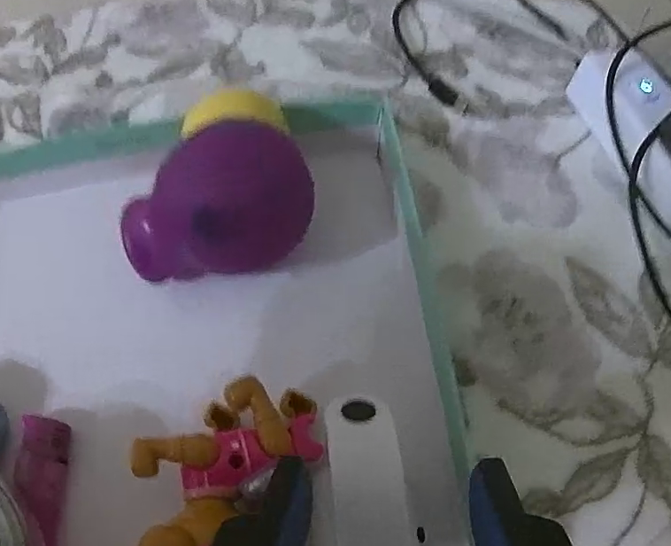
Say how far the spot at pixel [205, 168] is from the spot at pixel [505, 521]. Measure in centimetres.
13.5 centimetres.

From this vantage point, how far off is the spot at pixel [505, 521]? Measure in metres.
0.088 metres.

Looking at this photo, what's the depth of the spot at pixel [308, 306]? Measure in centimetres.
20.2 centimetres.

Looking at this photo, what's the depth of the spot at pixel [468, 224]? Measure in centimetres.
22.5 centimetres.

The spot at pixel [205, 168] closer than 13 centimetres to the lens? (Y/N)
N.

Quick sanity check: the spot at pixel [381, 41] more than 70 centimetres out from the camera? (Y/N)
N.

